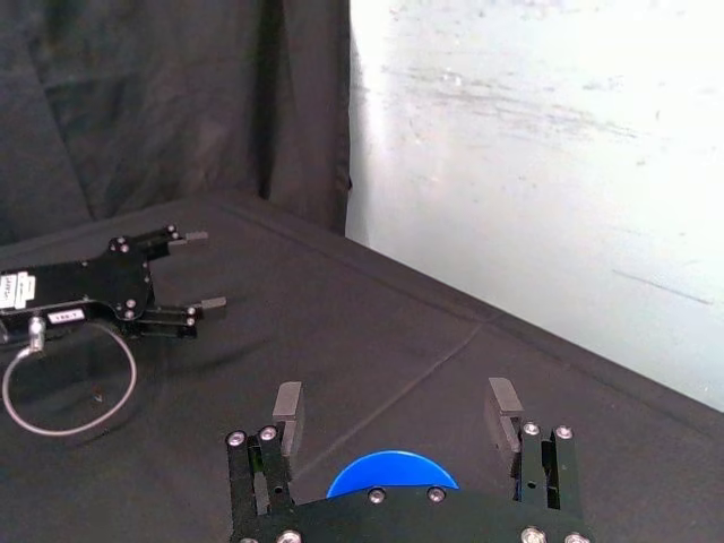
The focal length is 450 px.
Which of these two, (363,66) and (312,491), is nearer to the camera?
(312,491)

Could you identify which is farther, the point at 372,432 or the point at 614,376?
the point at 614,376

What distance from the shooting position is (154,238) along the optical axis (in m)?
0.38

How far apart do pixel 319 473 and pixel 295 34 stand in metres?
0.73

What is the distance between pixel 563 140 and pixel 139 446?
632 millimetres

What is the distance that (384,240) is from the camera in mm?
1029

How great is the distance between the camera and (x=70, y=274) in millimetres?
332

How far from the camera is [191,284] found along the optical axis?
54.4 centimetres

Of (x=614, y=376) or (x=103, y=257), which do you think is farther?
(x=614, y=376)

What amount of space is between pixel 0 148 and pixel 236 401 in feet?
1.73

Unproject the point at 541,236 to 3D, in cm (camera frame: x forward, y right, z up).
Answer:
(71.4, 28.1, 6.7)

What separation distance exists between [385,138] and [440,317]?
1.768 feet

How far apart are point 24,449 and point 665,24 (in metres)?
0.75

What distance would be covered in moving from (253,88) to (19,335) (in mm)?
602

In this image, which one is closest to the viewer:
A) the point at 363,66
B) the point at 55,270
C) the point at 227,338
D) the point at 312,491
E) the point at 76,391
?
the point at 312,491

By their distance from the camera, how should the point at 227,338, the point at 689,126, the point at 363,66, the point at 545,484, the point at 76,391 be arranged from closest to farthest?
the point at 545,484 → the point at 76,391 → the point at 227,338 → the point at 689,126 → the point at 363,66

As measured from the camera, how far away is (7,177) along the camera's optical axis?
0.62 meters

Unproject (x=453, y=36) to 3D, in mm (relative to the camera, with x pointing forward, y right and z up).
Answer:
(705, 138, 386)

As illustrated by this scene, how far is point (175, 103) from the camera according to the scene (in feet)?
2.37

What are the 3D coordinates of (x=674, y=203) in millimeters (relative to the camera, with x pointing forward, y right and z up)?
(554, 387, 95)

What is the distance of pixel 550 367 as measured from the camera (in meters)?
0.41

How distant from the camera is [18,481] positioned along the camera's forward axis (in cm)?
31.5

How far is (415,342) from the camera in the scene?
44.2 centimetres
